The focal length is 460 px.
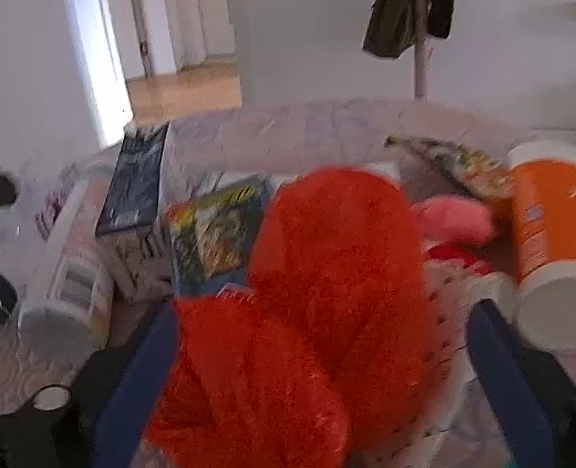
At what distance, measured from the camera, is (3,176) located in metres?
0.214

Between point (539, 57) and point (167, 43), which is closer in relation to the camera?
point (539, 57)

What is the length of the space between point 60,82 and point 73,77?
0.371 feet

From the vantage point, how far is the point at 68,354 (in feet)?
0.711

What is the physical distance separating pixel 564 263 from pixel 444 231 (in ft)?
0.233

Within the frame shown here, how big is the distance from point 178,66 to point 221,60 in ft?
1.051

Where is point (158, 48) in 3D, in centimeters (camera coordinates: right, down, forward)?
(-95.2, -131.1, 299.1)

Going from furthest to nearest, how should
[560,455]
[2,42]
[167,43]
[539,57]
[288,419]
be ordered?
[167,43]
[539,57]
[2,42]
[288,419]
[560,455]

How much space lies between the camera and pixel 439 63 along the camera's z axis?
1.602 meters

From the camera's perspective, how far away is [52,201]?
0.967 feet

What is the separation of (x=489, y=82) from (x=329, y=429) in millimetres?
1792

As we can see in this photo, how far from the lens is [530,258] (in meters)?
0.188

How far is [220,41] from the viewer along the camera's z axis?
307.9cm

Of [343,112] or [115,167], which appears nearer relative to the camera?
[115,167]

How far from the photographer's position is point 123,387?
0.084 meters

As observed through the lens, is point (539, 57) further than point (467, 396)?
Yes

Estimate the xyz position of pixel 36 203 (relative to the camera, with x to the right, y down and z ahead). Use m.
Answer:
(-0.179, -0.018, 0.287)

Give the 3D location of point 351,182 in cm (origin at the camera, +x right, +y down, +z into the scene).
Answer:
(2.6, -2.1, 18.4)

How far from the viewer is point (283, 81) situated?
175.0cm

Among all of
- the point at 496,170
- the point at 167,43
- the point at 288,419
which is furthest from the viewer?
the point at 167,43

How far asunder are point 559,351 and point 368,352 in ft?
0.373

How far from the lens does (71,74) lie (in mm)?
1710

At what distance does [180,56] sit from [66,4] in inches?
60.69
